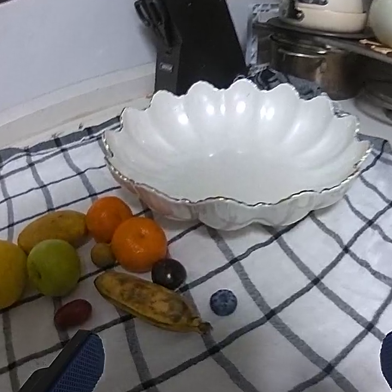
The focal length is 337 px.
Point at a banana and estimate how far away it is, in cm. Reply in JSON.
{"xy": [150, 298], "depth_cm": 23.6}
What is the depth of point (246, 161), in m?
0.412
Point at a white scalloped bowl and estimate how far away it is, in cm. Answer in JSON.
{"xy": [237, 120], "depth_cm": 45.2}
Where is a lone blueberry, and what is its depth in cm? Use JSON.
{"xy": [223, 301], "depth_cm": 25.0}
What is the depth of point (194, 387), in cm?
21.2
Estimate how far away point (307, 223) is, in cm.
33.5
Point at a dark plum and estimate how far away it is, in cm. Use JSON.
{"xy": [168, 272], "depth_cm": 26.1}
